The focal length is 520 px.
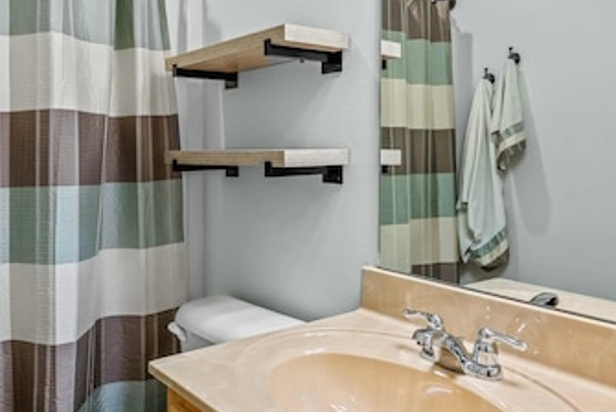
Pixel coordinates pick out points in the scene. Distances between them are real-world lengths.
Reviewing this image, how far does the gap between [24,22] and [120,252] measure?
744 millimetres

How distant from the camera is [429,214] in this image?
121 cm

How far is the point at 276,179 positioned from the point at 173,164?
35cm

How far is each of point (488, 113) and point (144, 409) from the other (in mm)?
1369

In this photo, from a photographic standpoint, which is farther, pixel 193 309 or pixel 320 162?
pixel 193 309

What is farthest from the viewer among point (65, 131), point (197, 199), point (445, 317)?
point (197, 199)

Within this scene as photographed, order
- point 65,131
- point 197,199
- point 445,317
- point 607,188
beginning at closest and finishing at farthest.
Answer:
point 607,188 < point 445,317 < point 65,131 < point 197,199

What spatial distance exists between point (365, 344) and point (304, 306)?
1.22 ft

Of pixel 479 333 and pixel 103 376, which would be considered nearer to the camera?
pixel 479 333

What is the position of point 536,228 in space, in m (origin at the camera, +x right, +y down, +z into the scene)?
(0.42, 0.04, 1.04)

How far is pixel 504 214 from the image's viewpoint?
1076 mm

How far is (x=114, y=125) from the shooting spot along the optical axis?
5.14 feet

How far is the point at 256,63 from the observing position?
1457 millimetres

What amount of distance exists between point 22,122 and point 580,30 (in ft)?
4.48

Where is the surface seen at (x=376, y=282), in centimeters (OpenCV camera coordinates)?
(15, 17, 127)

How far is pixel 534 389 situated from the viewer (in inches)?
36.7

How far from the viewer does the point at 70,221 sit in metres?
1.45

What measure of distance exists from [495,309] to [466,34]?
56 cm

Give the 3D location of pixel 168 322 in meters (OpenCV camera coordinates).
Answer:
(-0.47, 0.38, 1.72)

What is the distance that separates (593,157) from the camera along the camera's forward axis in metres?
0.95

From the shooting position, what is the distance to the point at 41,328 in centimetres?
143

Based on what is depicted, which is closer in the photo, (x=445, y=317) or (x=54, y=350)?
(x=445, y=317)

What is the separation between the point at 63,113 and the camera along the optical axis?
1406 millimetres
